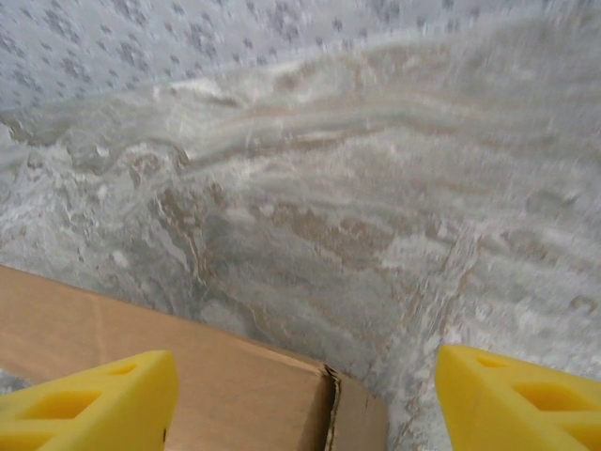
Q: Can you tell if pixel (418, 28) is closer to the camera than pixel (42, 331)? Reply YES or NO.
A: NO.
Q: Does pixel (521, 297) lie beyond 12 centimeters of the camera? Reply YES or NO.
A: YES.
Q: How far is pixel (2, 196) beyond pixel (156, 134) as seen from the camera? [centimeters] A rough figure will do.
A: 8
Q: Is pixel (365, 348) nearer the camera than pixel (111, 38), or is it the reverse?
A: pixel (365, 348)
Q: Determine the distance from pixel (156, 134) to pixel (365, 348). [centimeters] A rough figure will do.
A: 38
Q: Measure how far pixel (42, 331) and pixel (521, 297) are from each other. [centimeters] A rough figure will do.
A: 30
